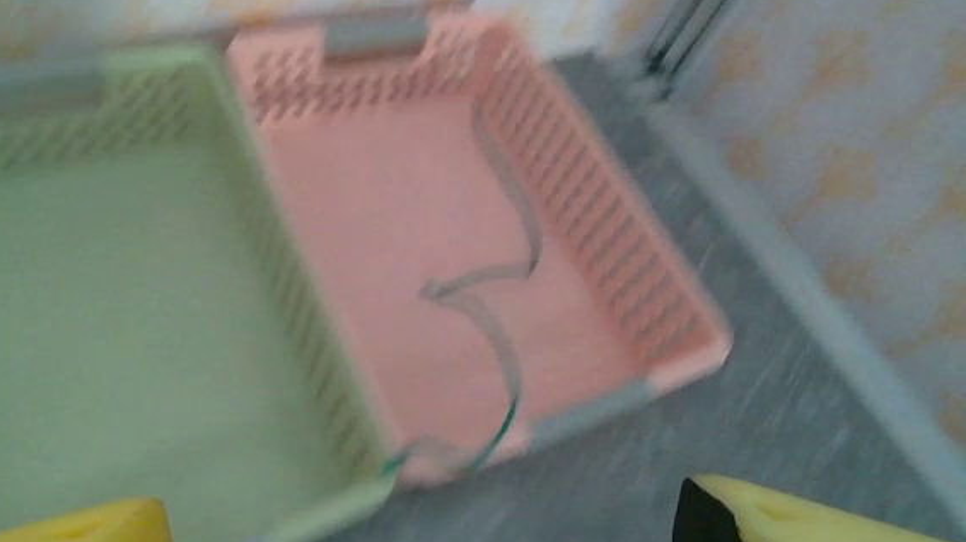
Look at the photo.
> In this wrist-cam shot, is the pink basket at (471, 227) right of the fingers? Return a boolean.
True
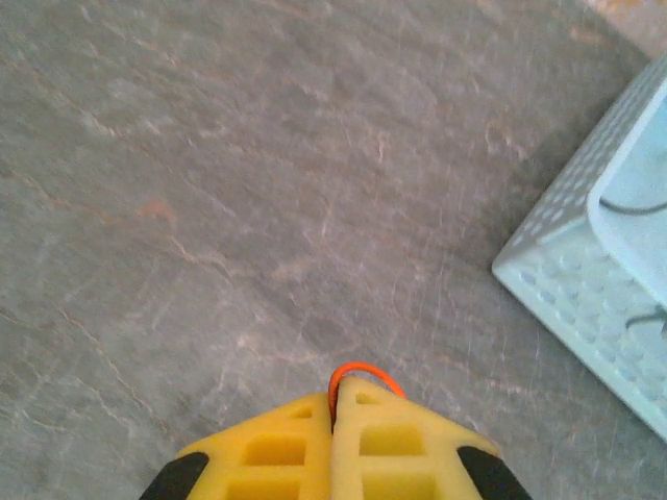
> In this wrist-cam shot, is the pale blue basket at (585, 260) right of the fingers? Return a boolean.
True
